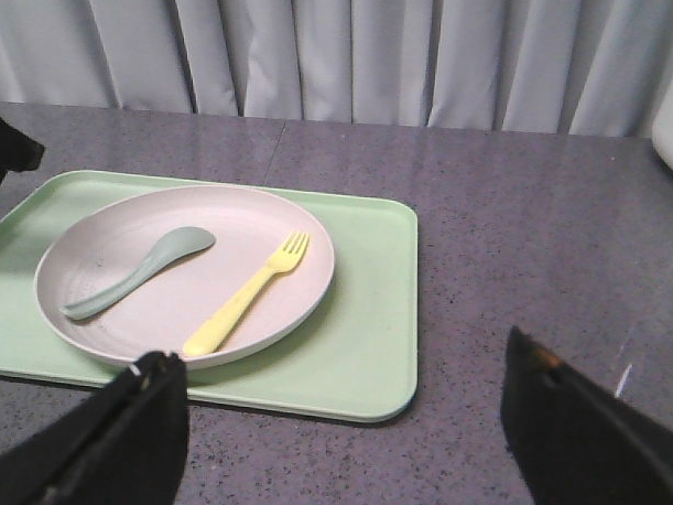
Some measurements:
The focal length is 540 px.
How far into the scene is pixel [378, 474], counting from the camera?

32.1 cm.

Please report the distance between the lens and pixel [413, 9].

66.9 cm.

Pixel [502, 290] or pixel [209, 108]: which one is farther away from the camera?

Pixel [209, 108].

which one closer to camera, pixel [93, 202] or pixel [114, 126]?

Pixel [93, 202].

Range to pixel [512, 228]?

53.8 cm.

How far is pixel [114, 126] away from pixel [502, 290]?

53.4 cm.

